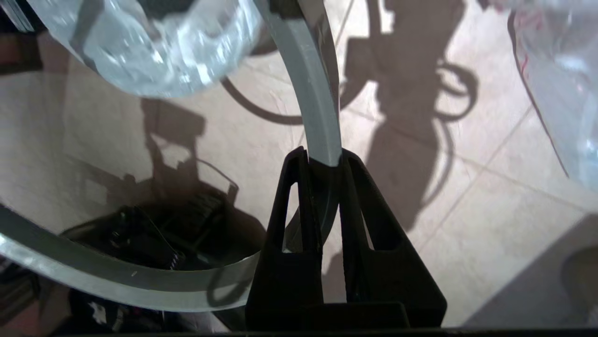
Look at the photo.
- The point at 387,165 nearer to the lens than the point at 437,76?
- No.
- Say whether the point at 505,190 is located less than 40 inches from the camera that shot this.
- Yes.
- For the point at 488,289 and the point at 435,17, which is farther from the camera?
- My answer is the point at 488,289.
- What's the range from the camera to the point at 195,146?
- It's 25.4 inches away.
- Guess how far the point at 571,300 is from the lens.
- That's 21.8 inches.
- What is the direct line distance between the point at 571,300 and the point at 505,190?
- About 10.7 inches, straight-line.
